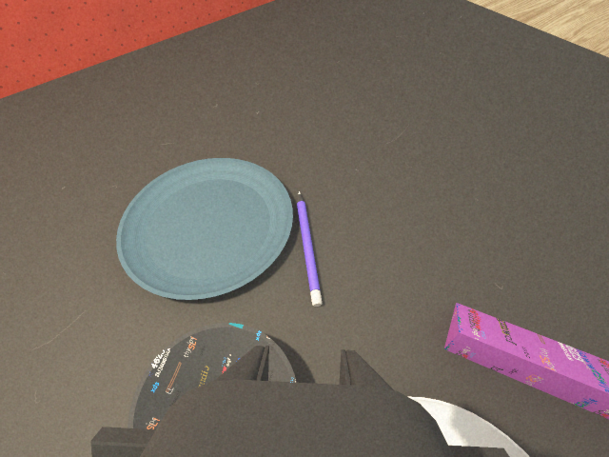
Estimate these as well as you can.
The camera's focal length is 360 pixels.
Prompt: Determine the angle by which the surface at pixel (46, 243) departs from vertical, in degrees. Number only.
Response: 90

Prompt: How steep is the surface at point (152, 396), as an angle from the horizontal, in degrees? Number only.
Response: 40

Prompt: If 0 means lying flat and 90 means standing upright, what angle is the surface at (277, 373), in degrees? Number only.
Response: 40

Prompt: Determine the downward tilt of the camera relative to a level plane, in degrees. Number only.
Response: 54

